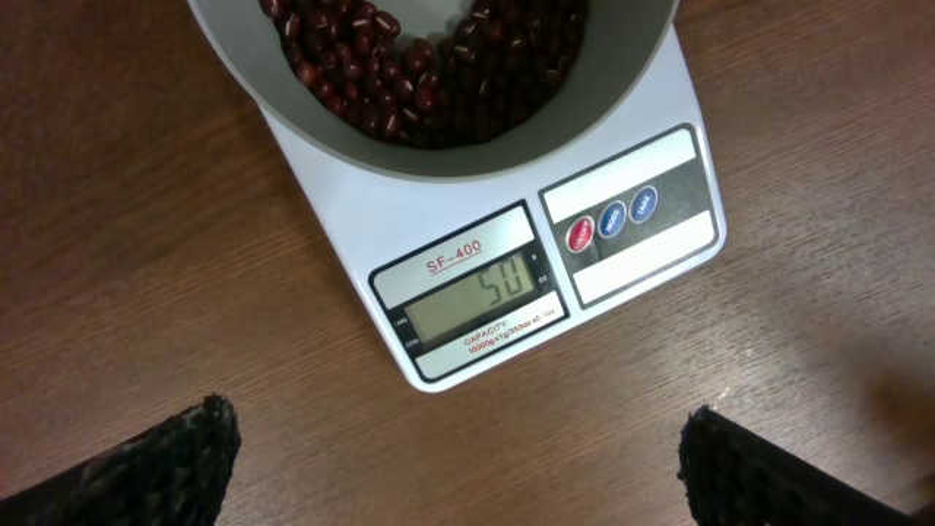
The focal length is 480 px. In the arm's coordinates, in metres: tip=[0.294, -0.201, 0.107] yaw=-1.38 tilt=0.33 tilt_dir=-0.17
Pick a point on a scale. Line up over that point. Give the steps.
Scale: pixel (491, 260)
Spot straight below the gripper: (437, 312)
Gap right in the image ≈ 0.021 m
Gap up in the image ≈ 0.021 m
Image right, in the arm's axes = (cos(yaw), sin(yaw)) = (cos(-1.38), sin(-1.38)) = (0.190, -0.982)
Image up, in the arm's axes = (-sin(yaw), cos(yaw)) = (0.982, 0.190)
Move = gap right · image right + gap up · image up = 0.021 · (0.190, -0.982) + 0.021 · (0.982, 0.190) = (0.025, -0.017) m
New position = tip + move = (0.294, -0.201) + (0.025, -0.017) = (0.319, -0.218) m
Distance to move = √(0.025² + (-0.017)²) = 0.030 m
Lined up to begin with (within 0.02 m)? 0.030 ≥ 0.02, so no
